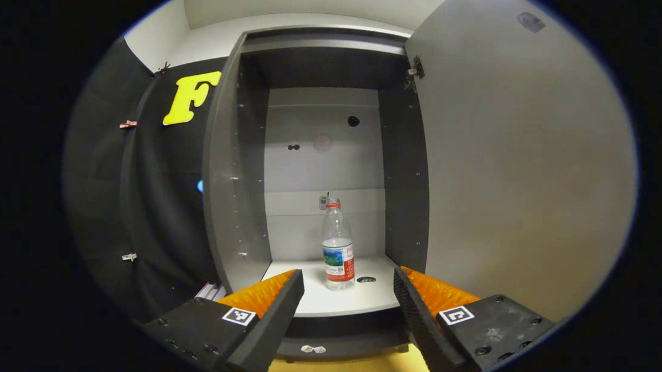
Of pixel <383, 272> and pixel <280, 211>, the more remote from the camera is pixel <280, 211>.
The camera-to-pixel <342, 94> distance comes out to 22.7 inches.
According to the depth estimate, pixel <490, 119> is 5.9 inches from the camera.
